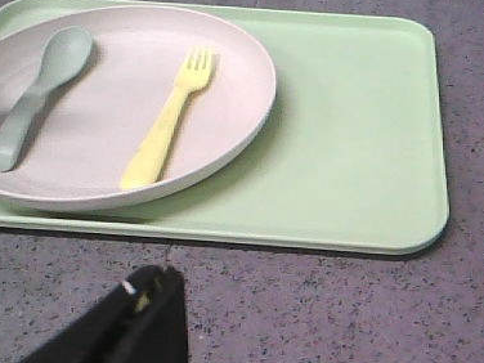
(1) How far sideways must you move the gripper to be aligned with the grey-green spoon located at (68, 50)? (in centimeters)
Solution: 21.2 cm left
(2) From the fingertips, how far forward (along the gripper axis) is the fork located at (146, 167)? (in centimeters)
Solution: About 27.7 cm
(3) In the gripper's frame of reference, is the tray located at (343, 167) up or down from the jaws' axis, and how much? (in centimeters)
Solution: 10.0 cm down
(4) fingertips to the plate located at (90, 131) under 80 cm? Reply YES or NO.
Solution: YES
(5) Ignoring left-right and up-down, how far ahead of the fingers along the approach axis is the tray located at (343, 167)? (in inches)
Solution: About 11.5 in
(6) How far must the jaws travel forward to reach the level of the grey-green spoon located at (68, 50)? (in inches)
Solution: About 15.2 in
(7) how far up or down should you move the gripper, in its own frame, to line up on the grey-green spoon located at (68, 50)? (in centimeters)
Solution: 4.3 cm down
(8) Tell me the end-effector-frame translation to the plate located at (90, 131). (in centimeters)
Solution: 17.6 cm left / 8.4 cm down / 31.7 cm forward
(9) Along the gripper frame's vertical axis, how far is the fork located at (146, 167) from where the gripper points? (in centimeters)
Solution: 9.4 cm down
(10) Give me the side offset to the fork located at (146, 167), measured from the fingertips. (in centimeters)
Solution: 12.7 cm left
